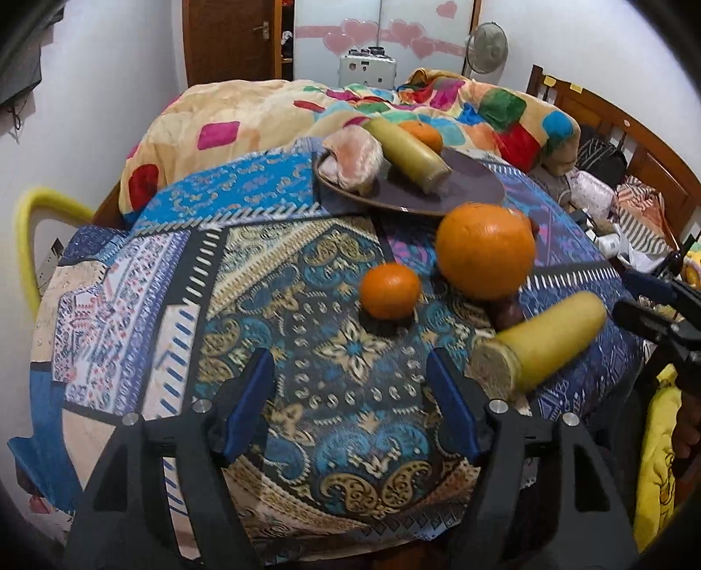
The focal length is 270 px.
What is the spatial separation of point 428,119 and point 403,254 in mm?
555

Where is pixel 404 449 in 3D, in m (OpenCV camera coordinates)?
(0.023, 0.073, 0.100)

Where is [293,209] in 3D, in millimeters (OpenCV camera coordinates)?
(-51, -64, 225)

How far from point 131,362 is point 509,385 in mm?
205

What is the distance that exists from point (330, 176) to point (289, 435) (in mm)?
198

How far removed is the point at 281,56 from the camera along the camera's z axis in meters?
1.355

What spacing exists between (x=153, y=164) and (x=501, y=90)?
3.143ft

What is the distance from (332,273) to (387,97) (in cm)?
102.0

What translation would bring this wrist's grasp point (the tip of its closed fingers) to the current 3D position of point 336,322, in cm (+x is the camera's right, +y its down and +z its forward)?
(-0.8, -1.2, 2.0)

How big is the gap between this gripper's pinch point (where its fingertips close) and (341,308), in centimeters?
3.4

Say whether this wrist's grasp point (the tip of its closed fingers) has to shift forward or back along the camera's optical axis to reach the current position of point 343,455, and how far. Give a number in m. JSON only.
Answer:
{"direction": "back", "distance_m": 0.032}

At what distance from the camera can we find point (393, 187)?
0.246 metres

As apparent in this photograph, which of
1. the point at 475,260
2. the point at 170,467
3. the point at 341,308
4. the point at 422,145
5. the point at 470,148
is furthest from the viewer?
the point at 470,148

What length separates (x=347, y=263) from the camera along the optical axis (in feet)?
0.596

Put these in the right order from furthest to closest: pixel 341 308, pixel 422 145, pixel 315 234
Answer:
pixel 422 145
pixel 315 234
pixel 341 308

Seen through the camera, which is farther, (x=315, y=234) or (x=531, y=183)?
(x=531, y=183)

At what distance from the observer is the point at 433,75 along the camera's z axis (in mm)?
830

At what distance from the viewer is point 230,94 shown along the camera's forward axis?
54.1 cm

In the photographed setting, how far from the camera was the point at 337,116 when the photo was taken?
44.4 cm

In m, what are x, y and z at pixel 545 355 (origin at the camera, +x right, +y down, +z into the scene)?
(0.094, 0.035, 0.102)

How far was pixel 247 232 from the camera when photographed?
0.204m

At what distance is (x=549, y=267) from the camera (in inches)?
7.55

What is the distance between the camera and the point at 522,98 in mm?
505

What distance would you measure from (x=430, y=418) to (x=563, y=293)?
159mm

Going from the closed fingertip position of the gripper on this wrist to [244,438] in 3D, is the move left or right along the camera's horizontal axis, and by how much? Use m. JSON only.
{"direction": "left", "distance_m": 0.034}

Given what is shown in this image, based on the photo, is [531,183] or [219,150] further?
[219,150]
